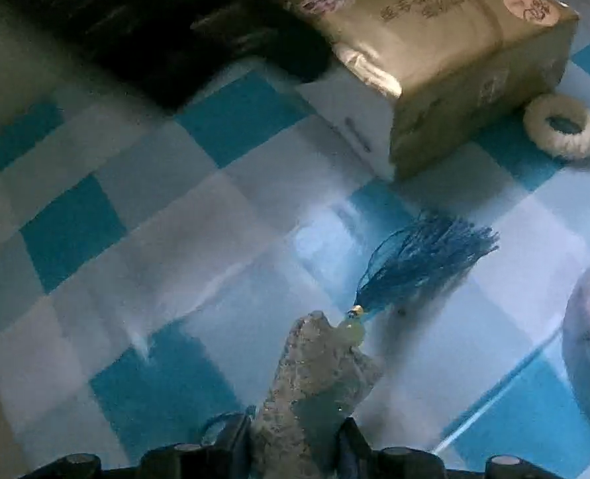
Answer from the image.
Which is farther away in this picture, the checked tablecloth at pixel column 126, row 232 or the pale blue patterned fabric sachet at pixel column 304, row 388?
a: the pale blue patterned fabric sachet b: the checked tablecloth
b: the checked tablecloth
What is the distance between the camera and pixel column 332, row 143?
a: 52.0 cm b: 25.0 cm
b: 25.0 cm
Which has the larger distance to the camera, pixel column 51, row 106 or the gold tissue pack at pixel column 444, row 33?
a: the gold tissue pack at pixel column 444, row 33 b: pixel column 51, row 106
b: pixel column 51, row 106
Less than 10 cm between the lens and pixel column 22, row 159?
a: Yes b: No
b: No
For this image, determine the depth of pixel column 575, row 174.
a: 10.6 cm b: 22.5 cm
b: 22.5 cm
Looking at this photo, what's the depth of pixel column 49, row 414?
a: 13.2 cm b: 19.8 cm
b: 19.8 cm
